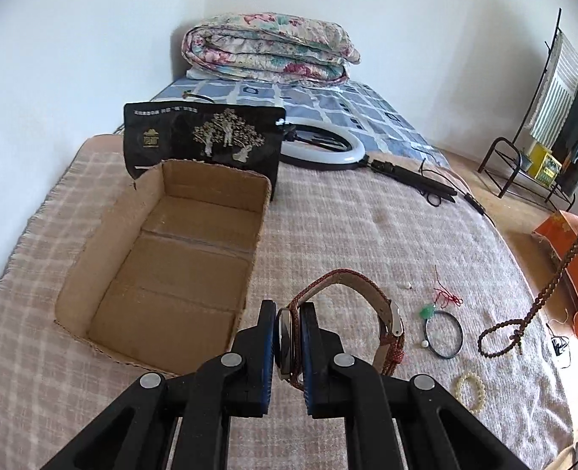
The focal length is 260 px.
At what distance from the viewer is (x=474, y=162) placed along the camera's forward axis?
6.154ft

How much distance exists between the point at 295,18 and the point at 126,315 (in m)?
1.152

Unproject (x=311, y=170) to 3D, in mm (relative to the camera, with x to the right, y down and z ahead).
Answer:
(43, -124, 493)

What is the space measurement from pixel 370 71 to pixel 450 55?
0.670 meters

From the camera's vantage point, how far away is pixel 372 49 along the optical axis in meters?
1.289

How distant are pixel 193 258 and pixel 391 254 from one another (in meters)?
0.281

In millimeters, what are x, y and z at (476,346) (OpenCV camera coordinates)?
(266, 154, 274)

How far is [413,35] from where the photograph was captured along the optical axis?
3.932 ft

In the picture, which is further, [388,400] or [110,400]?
[110,400]

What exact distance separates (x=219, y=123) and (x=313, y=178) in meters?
0.211

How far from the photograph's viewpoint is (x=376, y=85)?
4.804 ft

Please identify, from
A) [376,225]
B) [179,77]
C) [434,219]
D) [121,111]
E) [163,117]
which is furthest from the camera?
[179,77]

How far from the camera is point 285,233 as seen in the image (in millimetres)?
370

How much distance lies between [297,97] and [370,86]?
2.958 ft

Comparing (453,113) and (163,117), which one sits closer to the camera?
(163,117)

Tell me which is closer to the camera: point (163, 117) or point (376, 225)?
point (163, 117)

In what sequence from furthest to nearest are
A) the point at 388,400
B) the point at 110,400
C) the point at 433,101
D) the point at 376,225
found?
1. the point at 433,101
2. the point at 376,225
3. the point at 110,400
4. the point at 388,400

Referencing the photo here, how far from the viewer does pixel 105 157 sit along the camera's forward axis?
16.66 inches

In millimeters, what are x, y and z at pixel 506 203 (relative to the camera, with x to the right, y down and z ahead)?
(1662, -258, 1474)

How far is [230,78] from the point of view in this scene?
0.956m

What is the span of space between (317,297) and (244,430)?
0.171 m

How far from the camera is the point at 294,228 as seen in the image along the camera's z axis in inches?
14.92

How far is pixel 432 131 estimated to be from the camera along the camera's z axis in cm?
169.5
